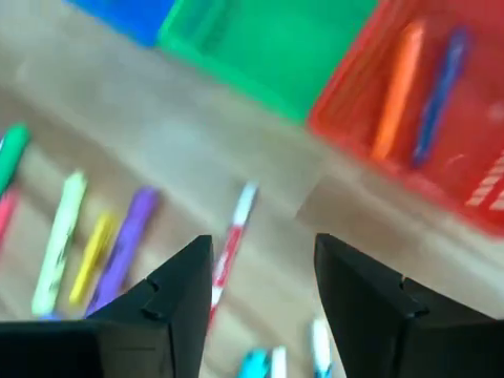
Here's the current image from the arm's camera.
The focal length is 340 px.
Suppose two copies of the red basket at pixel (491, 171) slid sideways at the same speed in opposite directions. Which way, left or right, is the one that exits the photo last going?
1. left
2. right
1
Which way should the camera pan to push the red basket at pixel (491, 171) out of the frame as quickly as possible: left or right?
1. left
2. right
1
